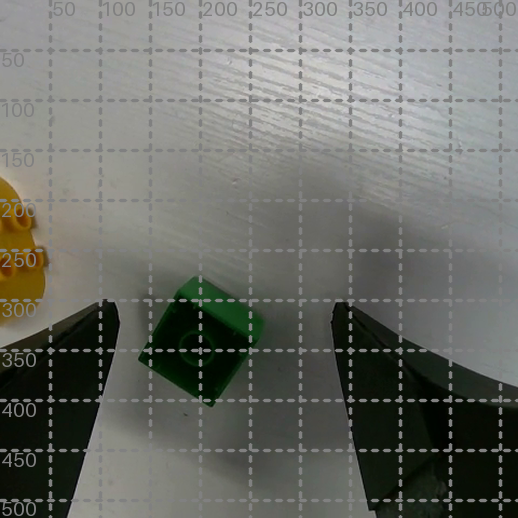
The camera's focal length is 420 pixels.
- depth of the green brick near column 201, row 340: 5.9 inches
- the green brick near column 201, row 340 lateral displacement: Left 0.3 inches
